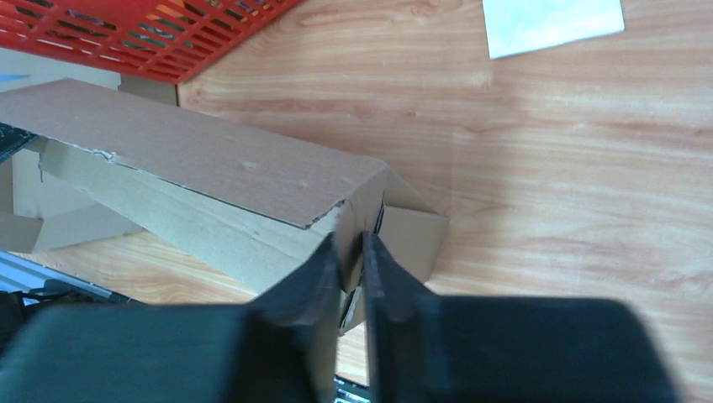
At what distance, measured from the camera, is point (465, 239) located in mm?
310

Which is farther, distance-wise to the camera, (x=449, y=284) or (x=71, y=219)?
(x=71, y=219)

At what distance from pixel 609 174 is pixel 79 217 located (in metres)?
0.662

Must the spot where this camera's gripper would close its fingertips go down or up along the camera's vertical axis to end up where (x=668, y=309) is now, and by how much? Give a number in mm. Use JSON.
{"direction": "down", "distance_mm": 60}

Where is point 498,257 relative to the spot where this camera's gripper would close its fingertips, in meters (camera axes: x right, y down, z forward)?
(0.127, 0.030, 0.149)

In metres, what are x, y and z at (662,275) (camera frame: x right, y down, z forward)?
(0.220, 0.054, 0.253)

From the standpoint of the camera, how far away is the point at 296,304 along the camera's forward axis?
3.05 inches

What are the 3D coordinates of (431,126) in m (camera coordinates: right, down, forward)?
(0.071, -0.066, 0.326)

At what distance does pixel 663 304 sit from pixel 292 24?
1.362 feet

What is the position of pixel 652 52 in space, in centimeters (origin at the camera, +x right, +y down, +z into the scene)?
(21.9, -10.7, 26.0)

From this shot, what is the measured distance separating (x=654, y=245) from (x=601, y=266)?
0.119 feet

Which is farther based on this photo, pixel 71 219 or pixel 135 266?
pixel 71 219

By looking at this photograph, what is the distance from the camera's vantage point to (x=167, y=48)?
375 millimetres

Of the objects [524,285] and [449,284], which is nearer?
[524,285]

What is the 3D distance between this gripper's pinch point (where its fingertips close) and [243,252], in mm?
71

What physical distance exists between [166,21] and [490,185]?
34.0 cm

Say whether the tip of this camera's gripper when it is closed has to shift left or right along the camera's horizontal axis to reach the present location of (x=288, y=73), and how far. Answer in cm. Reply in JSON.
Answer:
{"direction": "left", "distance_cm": 6.4}

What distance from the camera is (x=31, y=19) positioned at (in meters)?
0.286

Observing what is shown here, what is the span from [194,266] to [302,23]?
310 mm

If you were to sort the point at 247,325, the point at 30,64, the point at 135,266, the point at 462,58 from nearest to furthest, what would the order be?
1. the point at 247,325
2. the point at 462,58
3. the point at 135,266
4. the point at 30,64

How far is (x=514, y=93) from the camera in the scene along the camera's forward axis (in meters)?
0.298

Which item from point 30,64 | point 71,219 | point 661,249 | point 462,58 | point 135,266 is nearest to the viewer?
point 661,249

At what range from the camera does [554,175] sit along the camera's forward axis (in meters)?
0.284

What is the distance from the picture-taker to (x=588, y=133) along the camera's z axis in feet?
0.902

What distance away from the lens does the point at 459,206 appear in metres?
0.313

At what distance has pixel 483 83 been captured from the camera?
1.012ft

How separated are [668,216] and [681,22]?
0.138 m
